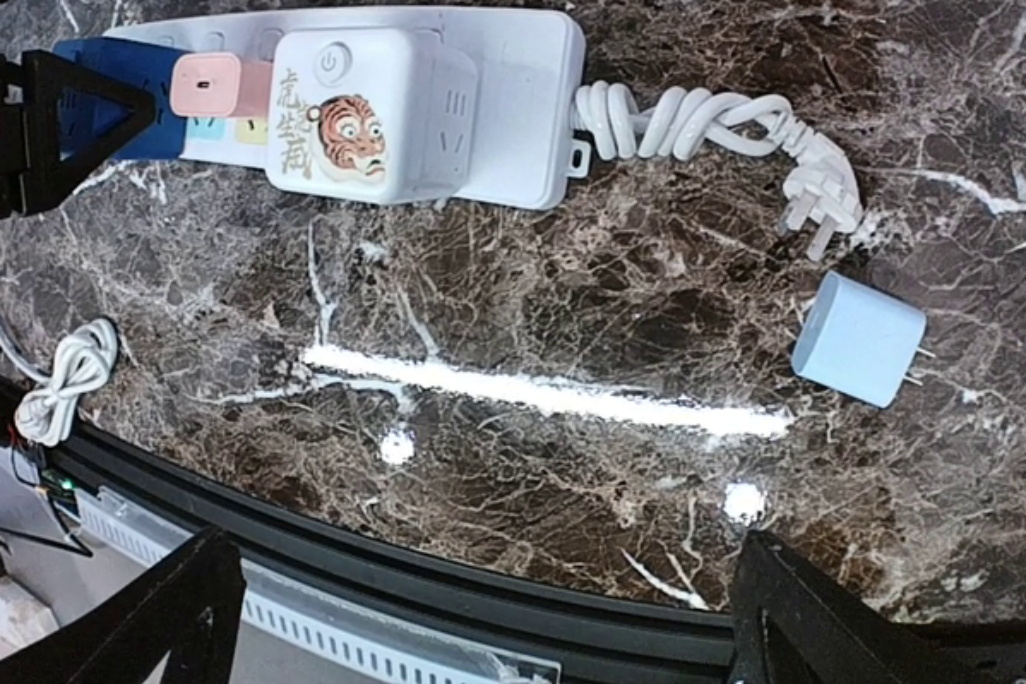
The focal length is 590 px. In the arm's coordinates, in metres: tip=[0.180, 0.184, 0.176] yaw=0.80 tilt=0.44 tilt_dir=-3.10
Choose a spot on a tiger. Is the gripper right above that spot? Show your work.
Tiger: pixel (350, 148)
Going straight down, the gripper lands at: (616, 339)
Gap right in the picture ≈ -0.074 m
Gap up in the picture ≈ 0.079 m
Picture right, in the arm's axes = (cos(yaw), sin(yaw)) = (cos(0.80), sin(0.80)) = (0.697, 0.717)
Picture up, in the arm's axes = (-sin(yaw), cos(yaw)) = (-0.717, 0.697)
Move = gap right * picture right + gap up * picture up = -0.074 * (0.697, 0.717) + 0.079 * (-0.717, 0.697) = (-0.108, 0.002) m
Target = tip + move = (0.180, 0.184) + (-0.108, 0.002) = (0.072, 0.186) m
Length of the move = sqrt((-0.108)^2 + 0.002^2) = 0.108 m
Lined up (within 0.02 m)? 0.108 >= 0.02, so no
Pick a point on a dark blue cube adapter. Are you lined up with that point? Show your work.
Dark blue cube adapter: pixel (139, 66)
Going straight down, the gripper lands at: (616, 339)
Gap right in the picture ≈ -0.217 m
Gap up in the picture ≈ 0.133 m
Picture right, in the arm's axes = (cos(yaw), sin(yaw)) = (cos(0.80), sin(0.80)) = (0.697, 0.717)
Picture up, in the arm's axes = (-sin(yaw), cos(yaw)) = (-0.717, 0.697)
Move = gap right * picture right + gap up * picture up = -0.217 * (0.697, 0.717) + 0.133 * (-0.717, 0.697) = (-0.247, -0.063) m
Target = tip + move = (0.180, 0.184) + (-0.247, -0.063) = (-0.067, 0.121) m
Length of the move = sqrt((-0.247)^2 + (-0.063)^2) = 0.255 m
Lined up (within 0.02 m)? 0.255 >= 0.02, so no
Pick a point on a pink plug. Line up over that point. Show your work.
Pink plug: pixel (216, 84)
Going straight down, the gripper lands at: (616, 339)
Gap right in the picture ≈ -0.153 m
Gap up in the picture ≈ 0.113 m
Picture right, in the arm's axes = (cos(yaw), sin(yaw)) = (cos(0.80), sin(0.80)) = (0.697, 0.717)
Picture up, in the arm's axes = (-sin(yaw), cos(yaw)) = (-0.717, 0.697)
Move = gap right * picture right + gap up * picture up = -0.153 * (0.697, 0.717) + 0.113 * (-0.717, 0.697) = (-0.188, -0.031) m
Target = tip + move = (0.180, 0.184) + (-0.188, -0.031) = (-0.008, 0.153) m
Length of the move = sqrt((-0.188)^2 + (-0.031)^2) = 0.191 m
Lined up before the move (within 0.02 m)? 0.191 >= 0.02, so no
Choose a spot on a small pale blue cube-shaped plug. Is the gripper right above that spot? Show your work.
Small pale blue cube-shaped plug: pixel (858, 340)
Going straight down, the gripper lands at: (616, 339)
Gap right in the picture ≈ 0.098 m
Gap up in the picture ≈ 0.012 m
Picture right, in the arm's axes = (cos(yaw), sin(yaw)) = (cos(0.80), sin(0.80)) = (0.697, 0.717)
Picture up, in the arm's axes = (-sin(yaw), cos(yaw)) = (-0.717, 0.697)
Move = gap right * picture right + gap up * picture up = 0.098 * (0.697, 0.717) + 0.012 * (-0.717, 0.697) = (0.060, 0.079) m
Target = tip + move = (0.180, 0.184) + (0.060, 0.079) = (0.240, 0.263) m
Length of the move = sqrt(0.060^2 + 0.079^2) = 0.099 m
Lined up (within 0.02 m)? 0.099 >= 0.02, so no
